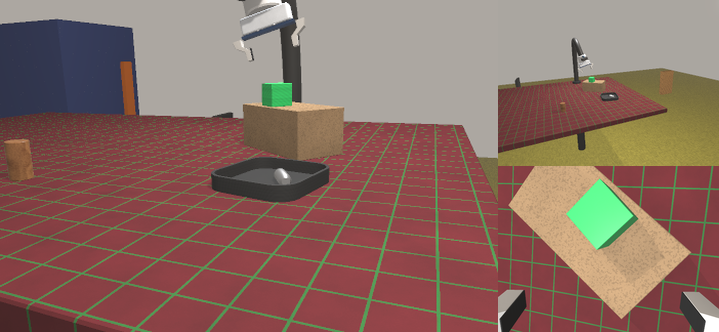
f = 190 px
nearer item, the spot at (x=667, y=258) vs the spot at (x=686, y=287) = spot at (x=667, y=258)
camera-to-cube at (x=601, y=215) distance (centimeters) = 15.7
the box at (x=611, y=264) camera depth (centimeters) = 20.2
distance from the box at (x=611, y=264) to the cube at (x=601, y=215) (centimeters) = 6.3
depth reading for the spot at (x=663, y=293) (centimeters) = 27.4
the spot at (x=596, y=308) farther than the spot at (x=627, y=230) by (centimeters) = 10.7
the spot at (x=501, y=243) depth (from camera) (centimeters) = 33.6
